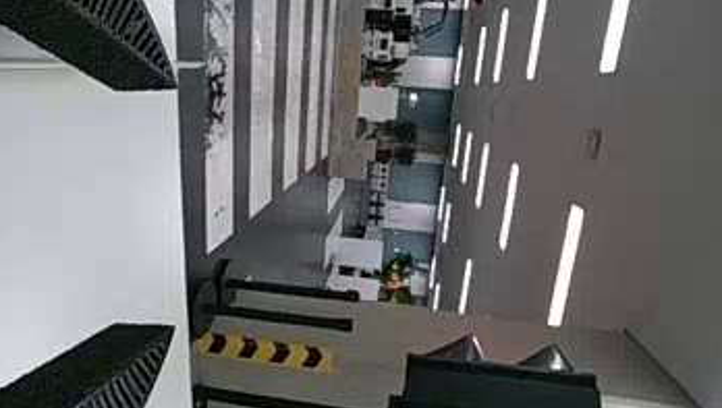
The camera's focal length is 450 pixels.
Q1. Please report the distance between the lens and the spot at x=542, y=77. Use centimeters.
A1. It's roughly 562.3 centimeters from the lens.

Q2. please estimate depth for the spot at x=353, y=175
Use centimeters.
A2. It's about 695.2 centimeters away.

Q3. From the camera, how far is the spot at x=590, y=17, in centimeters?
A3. The spot at x=590, y=17 sits about 434.0 centimeters away.

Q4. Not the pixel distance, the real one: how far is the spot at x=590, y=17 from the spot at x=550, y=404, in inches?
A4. They're about 154.4 inches apart.

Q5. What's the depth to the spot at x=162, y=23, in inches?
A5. About 22.2 inches.

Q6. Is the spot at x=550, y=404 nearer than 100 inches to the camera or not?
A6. yes

